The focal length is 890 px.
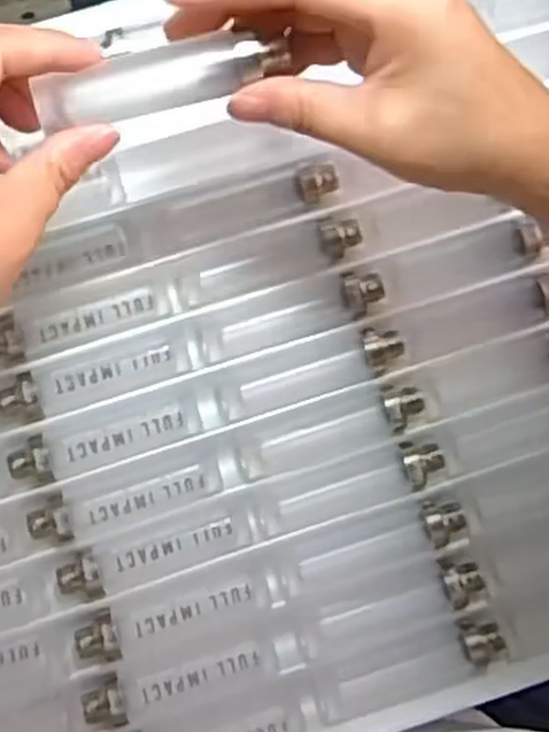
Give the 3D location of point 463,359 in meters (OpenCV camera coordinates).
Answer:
(0.085, -0.003, 0.405)

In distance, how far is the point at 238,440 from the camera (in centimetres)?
39.3

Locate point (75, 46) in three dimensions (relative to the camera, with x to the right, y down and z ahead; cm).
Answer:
(-6.2, -9.9, 26.8)

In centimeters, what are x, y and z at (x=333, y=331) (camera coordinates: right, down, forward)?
(2.6, -1.6, 40.1)

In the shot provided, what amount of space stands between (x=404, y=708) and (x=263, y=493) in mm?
111

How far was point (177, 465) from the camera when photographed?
0.39 meters

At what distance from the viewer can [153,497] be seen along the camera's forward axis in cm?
38.0

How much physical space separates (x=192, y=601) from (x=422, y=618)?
10.3 centimetres

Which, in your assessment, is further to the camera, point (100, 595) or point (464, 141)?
point (100, 595)

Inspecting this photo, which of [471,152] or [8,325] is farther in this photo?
[8,325]

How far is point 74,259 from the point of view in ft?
1.25

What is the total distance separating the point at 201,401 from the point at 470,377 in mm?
122

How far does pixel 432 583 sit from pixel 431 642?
0.085 ft

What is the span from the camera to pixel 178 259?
394mm

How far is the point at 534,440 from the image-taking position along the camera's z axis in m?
0.41

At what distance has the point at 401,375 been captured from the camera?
40.1cm

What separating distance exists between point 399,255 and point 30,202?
7.29 inches

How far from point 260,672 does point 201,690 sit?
26 millimetres

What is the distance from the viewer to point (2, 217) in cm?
26.5

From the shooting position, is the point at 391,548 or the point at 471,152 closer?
the point at 471,152

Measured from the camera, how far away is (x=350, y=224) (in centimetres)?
40.1
